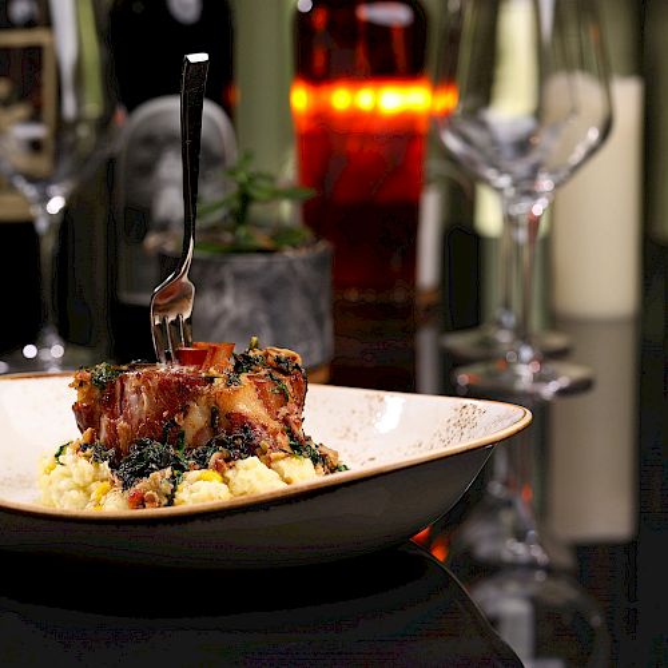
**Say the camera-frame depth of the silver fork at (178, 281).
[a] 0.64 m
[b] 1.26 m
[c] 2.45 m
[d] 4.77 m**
b

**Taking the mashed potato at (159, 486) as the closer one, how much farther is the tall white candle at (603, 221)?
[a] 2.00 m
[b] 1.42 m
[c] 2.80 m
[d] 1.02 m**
d

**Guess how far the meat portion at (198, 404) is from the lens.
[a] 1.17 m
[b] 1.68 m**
a

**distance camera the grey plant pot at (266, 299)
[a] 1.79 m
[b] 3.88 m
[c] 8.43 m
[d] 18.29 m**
a

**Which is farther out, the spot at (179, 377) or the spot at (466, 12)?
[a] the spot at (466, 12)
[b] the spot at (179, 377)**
a

